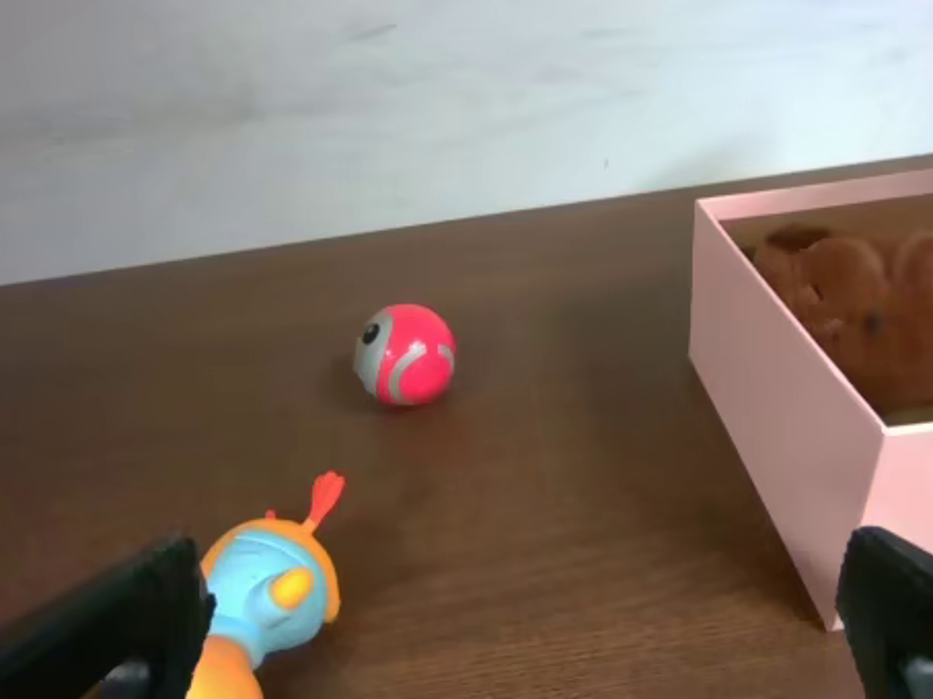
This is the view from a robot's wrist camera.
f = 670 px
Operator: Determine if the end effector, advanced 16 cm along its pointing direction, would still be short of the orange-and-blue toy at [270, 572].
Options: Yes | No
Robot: No
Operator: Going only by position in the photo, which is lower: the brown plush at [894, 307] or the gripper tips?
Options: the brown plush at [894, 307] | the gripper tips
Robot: the gripper tips
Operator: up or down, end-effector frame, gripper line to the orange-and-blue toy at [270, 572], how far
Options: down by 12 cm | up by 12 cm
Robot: down by 12 cm
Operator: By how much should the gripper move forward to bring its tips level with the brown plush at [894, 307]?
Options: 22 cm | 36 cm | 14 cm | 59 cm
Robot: 22 cm
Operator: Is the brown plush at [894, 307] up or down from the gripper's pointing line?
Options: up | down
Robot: down
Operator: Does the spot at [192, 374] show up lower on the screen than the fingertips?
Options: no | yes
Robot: no
